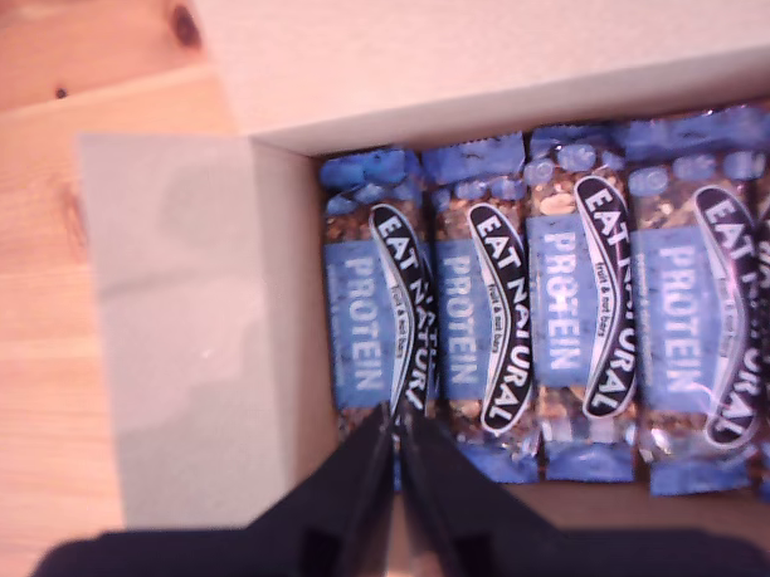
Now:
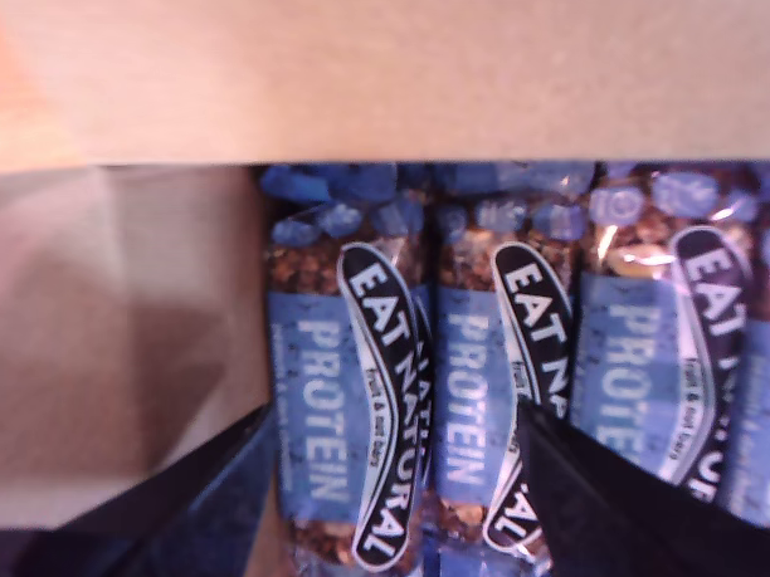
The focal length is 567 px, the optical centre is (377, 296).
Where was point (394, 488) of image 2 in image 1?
[414, 373]
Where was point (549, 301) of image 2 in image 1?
[507, 239]
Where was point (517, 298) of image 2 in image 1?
[486, 240]
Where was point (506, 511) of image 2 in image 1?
[495, 400]
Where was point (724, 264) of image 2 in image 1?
[607, 198]
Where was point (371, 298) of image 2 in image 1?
[392, 238]
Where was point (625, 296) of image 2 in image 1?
[552, 227]
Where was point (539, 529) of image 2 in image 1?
[520, 411]
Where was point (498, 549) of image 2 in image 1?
[496, 432]
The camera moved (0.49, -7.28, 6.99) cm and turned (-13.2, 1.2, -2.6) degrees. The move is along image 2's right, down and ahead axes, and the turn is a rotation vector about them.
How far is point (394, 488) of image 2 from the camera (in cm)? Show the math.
Match in image 1: (414, 373)
Lens distortion: small
Corrected for the turn = (414, 373) rotated by (13.2, -1.2, 2.6) degrees = (401, 243)
Disparity in y = 243 - 488 = -245 px
Pixels from centre = 243 - 296 = -53 px
Depth = (focal length * move down - pixels from centre * move ahead) / disparity = (567 * (-7.28) - (-53) * 6.99) / (-245) = (-4127.76 - (-370.47)) / (-245) = -3757.29 / (-245) = 15.3 cm
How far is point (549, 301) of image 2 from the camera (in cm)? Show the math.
Match in image 1: (507, 239)
Lens distortion: small
Corrected for the turn = (507, 239) rotated by (13.2, -1.2, 2.6) degrees = (506, 108)
Disparity in y = 108 - 301 = -193 px
Pixels from centre = 108 - 296 = -188 px
Depth = (focal length * move down - pixels from centre * move ahead) / disparity = (567 * (-7.28) - (-188) * 6.99) / (-193) = (-4127.76 - (-1314.12)) / (-193) = -2813.64 / (-193) = 14.6 cm
